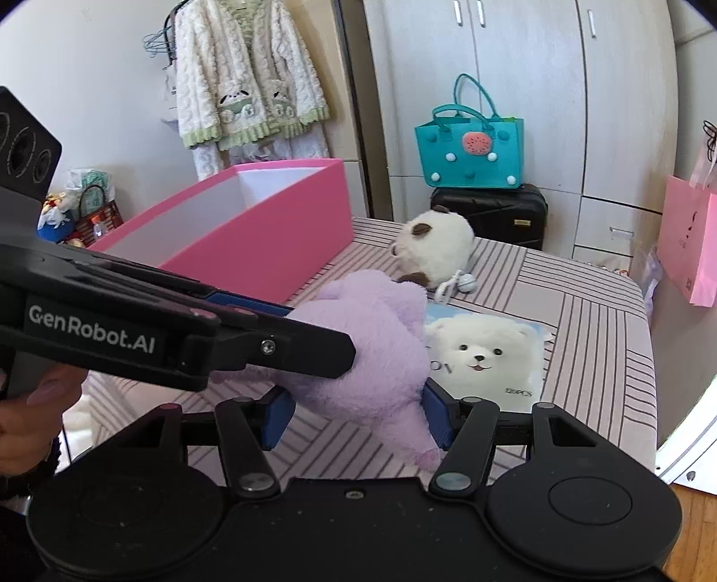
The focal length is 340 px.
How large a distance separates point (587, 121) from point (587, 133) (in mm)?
41

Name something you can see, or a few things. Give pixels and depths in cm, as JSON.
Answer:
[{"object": "fleece jacket", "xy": [247, 76], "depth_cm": 83.6}]

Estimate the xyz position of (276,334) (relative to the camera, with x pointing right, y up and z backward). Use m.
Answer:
(-0.024, -0.008, -0.102)

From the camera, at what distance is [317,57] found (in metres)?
1.00

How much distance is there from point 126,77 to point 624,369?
1.74 meters

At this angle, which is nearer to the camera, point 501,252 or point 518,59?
point 501,252

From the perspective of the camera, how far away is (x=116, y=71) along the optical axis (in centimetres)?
85.7

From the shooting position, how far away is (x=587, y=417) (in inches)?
6.98

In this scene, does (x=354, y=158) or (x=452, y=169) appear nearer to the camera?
(x=452, y=169)

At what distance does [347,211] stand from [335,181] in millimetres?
46

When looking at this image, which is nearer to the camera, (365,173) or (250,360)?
(250,360)

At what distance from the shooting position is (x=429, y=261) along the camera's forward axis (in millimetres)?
286

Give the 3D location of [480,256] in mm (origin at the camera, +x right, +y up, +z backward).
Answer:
(142, 60, -353)

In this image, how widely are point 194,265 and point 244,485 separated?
0.664ft

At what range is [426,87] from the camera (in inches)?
33.87

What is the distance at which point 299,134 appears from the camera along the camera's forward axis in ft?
3.79

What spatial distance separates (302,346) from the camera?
4.37 inches

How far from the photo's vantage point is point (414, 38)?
0.76 metres
